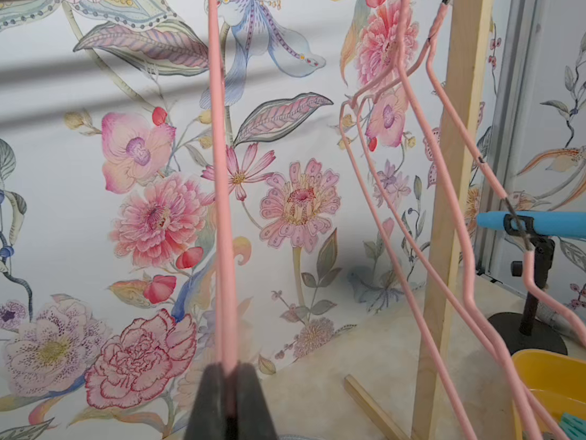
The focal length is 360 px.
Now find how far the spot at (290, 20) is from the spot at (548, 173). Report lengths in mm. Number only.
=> 603
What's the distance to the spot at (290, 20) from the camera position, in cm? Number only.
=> 43.7
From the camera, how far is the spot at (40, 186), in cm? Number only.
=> 33.1
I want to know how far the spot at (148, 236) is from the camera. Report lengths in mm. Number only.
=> 422
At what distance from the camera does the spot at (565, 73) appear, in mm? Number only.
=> 694
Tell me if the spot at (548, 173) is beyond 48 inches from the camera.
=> No
